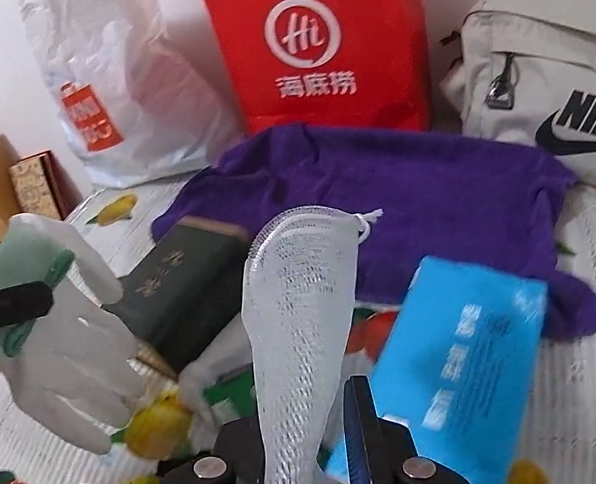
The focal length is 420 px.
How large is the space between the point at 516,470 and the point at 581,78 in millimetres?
360

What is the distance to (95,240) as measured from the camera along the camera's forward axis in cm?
49.4

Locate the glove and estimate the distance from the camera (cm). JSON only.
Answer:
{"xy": [68, 363], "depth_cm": 20.8}

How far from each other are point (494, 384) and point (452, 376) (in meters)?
0.023

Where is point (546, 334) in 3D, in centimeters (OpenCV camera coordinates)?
(17.8, 6.3, 25.6)

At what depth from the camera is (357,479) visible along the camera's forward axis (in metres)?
0.078

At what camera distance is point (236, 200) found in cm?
43.5

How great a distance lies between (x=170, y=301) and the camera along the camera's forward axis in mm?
284

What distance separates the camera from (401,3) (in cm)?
36.3

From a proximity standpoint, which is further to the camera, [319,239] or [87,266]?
[87,266]

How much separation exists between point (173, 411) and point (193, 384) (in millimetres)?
34

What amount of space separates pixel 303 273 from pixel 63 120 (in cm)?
55.8

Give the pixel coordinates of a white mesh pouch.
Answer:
(299,336)

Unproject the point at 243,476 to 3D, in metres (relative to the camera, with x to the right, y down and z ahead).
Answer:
(-0.012, 0.047, 0.074)

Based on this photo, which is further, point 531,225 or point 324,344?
point 531,225

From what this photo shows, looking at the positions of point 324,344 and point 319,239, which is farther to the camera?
point 319,239

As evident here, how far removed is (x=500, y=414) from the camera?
0.570ft

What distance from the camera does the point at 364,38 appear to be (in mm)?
398

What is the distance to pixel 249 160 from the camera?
483mm
